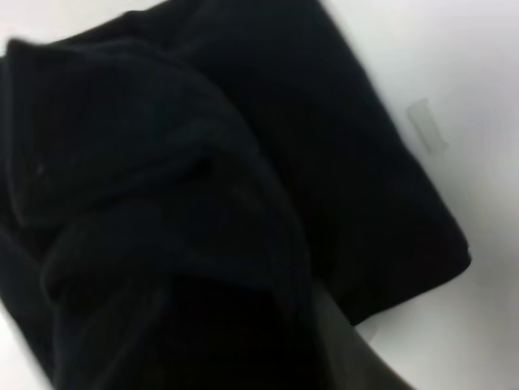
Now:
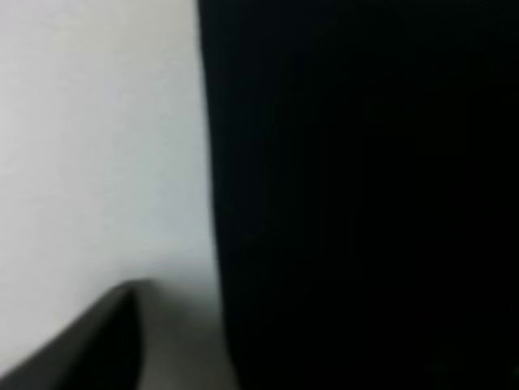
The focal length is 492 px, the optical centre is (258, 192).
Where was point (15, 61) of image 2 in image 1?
out of view
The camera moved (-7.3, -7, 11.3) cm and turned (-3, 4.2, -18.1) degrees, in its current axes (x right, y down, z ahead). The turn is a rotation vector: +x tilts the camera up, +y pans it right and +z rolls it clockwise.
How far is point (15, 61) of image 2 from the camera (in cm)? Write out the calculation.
In image 1: out of view, so can't triangulate
Depth ≈ 11.3 cm
